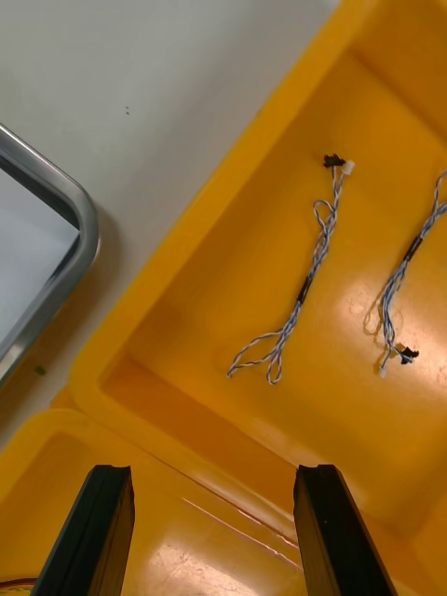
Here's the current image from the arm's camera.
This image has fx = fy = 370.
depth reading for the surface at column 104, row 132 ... 9.6 inches
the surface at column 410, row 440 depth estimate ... 12.0 inches
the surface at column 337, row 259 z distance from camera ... 10.7 inches
